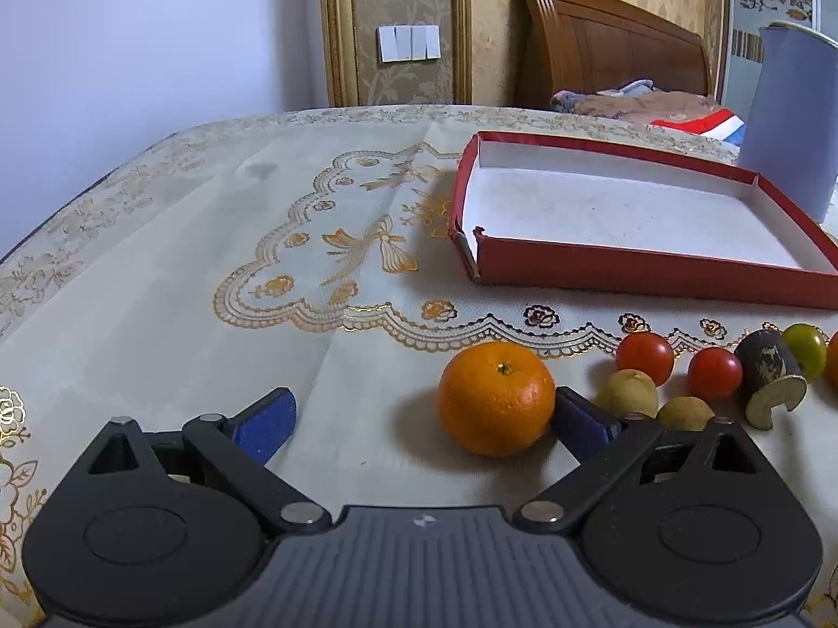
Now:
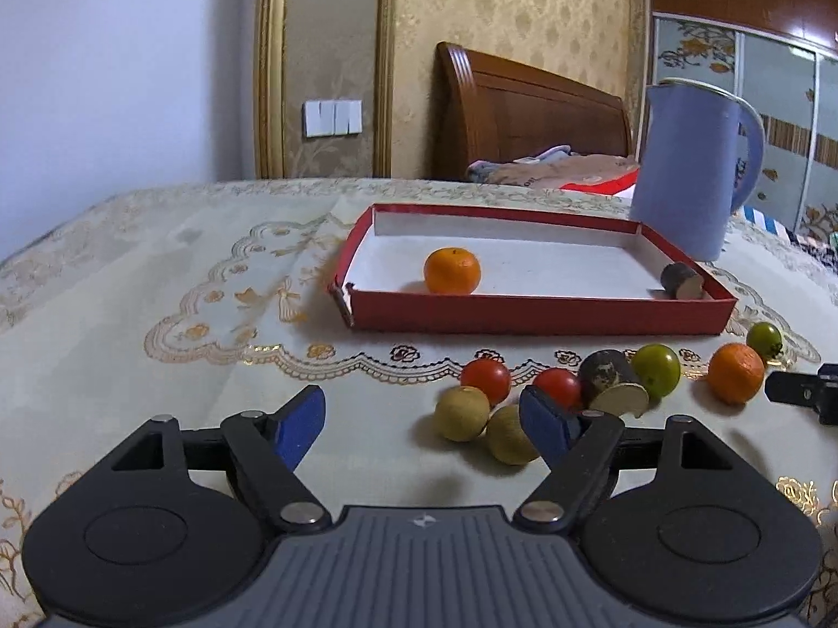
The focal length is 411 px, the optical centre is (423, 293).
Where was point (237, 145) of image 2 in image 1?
[306, 74]
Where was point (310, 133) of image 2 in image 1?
[385, 59]
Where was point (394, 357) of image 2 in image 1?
[529, 321]
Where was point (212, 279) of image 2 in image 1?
[293, 219]
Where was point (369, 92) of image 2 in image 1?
[446, 18]
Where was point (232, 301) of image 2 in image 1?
[320, 245]
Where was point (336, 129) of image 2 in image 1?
[414, 55]
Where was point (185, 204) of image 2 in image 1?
[254, 137]
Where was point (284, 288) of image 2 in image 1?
[385, 229]
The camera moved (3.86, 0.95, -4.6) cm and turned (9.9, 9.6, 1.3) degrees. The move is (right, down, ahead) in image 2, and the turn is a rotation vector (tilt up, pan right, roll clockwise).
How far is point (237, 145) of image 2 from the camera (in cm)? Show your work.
In image 1: (306, 74)
Lens distortion: too large to triangulate
Depth: about 92.8 cm
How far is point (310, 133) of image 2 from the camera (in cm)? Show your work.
In image 1: (385, 59)
Lens distortion: too large to triangulate
Depth: about 96.4 cm
